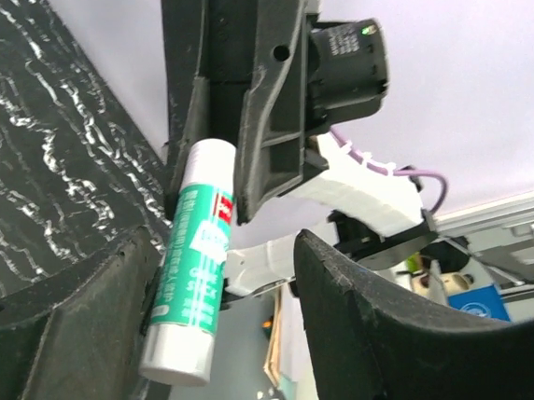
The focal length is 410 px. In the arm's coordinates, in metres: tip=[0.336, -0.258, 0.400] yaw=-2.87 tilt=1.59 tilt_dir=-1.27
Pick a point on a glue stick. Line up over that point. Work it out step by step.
Glue stick: at (184, 318)
Where the gripper would land: (218, 227)
Gap right in the picture ~ -0.021 m
Gap up in the picture ~ -0.043 m
Picture right, in the arm's axes = (cos(yaw), sin(yaw)) = (cos(-2.87), sin(-2.87)) = (-0.963, -0.268)
Picture up, in the arm's axes = (-sin(yaw), cos(yaw)) = (0.268, -0.963)
Move = gap right * picture right + gap up * picture up = -0.021 * (-0.963, -0.268) + (-0.043) * (0.268, -0.963) = (0.009, 0.047) m
New position = tip + move = (0.336, -0.258) + (0.009, 0.047) = (0.345, -0.211) m
Length of the move = sqrt(0.009**2 + 0.047**2) = 0.048 m
Lined up already (within 0.02 m)? 0.048 >= 0.02, so no
